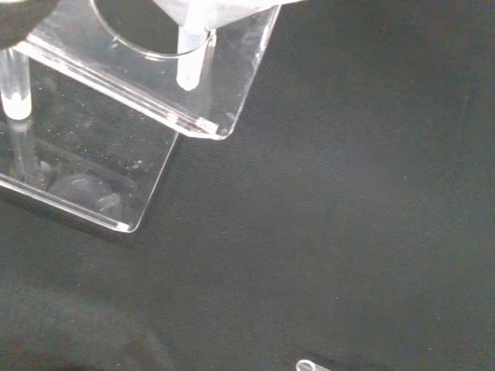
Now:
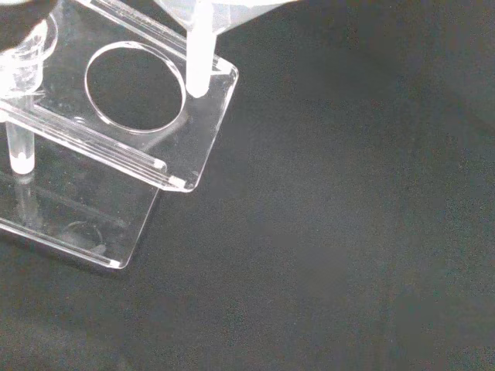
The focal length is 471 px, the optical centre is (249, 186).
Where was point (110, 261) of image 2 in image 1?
[118, 224]
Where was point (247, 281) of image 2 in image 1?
[272, 250]
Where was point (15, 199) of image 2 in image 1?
[9, 150]
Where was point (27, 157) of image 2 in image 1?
[22, 98]
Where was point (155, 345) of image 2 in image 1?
[170, 318]
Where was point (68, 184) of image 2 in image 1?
[70, 133]
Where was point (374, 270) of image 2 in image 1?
[412, 241]
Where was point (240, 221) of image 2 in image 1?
[265, 182]
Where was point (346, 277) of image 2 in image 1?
[381, 248]
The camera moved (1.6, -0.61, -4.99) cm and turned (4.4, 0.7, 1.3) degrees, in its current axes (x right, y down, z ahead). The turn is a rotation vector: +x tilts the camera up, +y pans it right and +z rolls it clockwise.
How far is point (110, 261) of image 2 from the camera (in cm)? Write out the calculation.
Match in image 1: (118, 224)
Lens distortion: small
Corrected for the turn = (118, 224) rotated by (-4.4, -0.7, -1.3) degrees = (112, 264)
Disparity in y = 264 − 261 = 3 px, too small to triangulate
Depth ≈ 36.3 cm
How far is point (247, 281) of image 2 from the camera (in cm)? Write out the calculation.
Match in image 1: (272, 250)
Lens distortion: small
Corrected for the turn = (272, 250) rotated by (-4.4, -0.7, -1.3) degrees = (268, 287)
Disparity in x = 268 − 247 = 21 px
Pixels from centre = 268 − 249 = 19 px
Depth = (focal length × move right − pixels from centre × move ahead) / disparity = (471 × 1.6 − 19 × (-4.99)) / 21 = (753.6 − (-94.81)) / 21 = 848.41 / 21 = 40.4 cm
